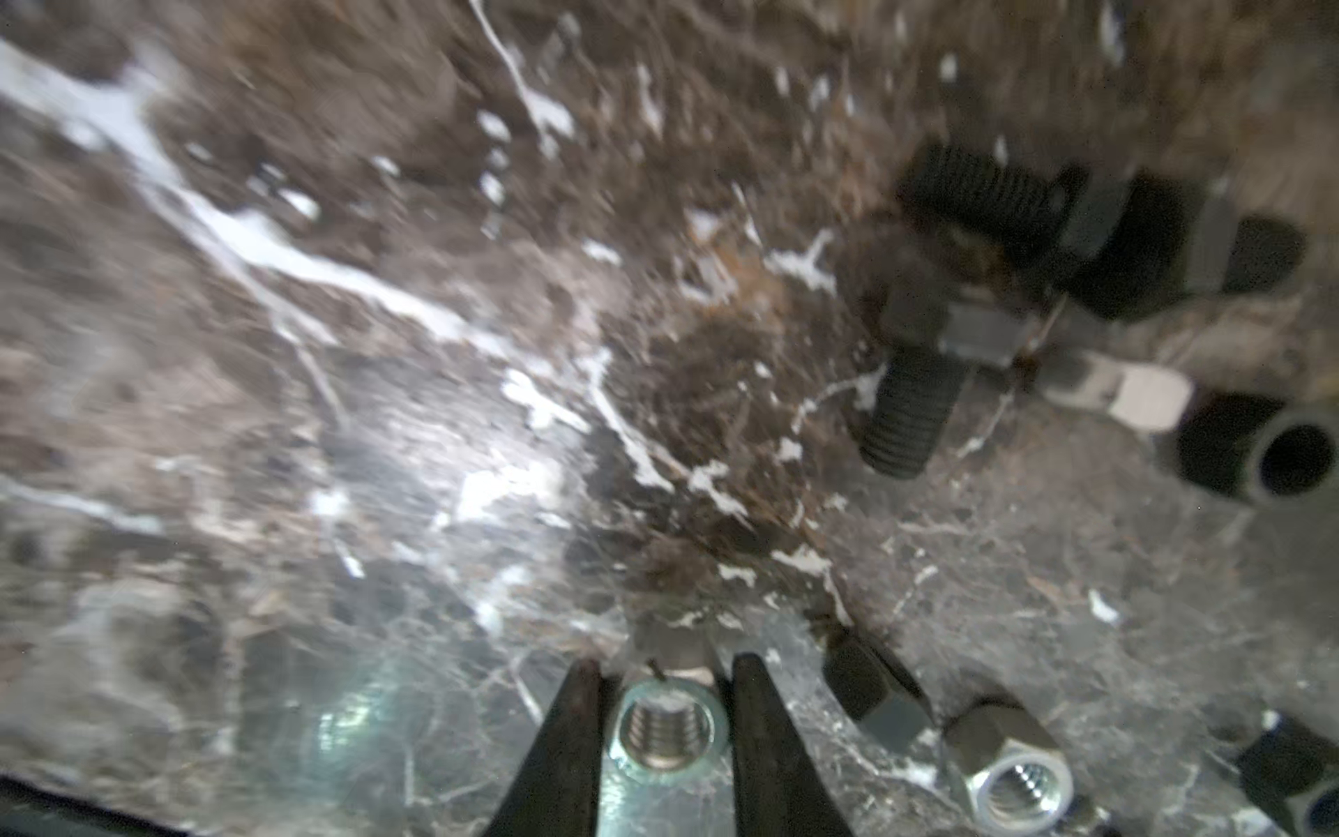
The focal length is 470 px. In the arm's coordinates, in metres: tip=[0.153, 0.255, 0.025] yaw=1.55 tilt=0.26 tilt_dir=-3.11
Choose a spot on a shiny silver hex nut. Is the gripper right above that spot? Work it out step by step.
Shiny silver hex nut: pixel (667, 728)
Where the gripper would land: (670, 683)
Gap right in the picture ≈ 0.000 m
Gap up in the picture ≈ -0.005 m
Picture right, in the arm's axes = (cos(yaw), sin(yaw)) = (cos(1.55), sin(1.55)) = (0.021, 1.000)
Picture up, in the arm's axes = (-sin(yaw), cos(yaw)) = (-1.000, 0.021)
Move = gap right · picture right + gap up · picture up = 0.000 · (0.021, 1.000) + (-0.005) · (-1.000, 0.021) = (0.005, 0.000) m
Goal = tip + move = (0.153, 0.255) + (0.005, 0.000) = (0.158, 0.255) m
Length of the move = √(0.005² + 0.000²) = 0.005 m
Lined up (within 0.02 m)? 0.005 < 0.02, so yes
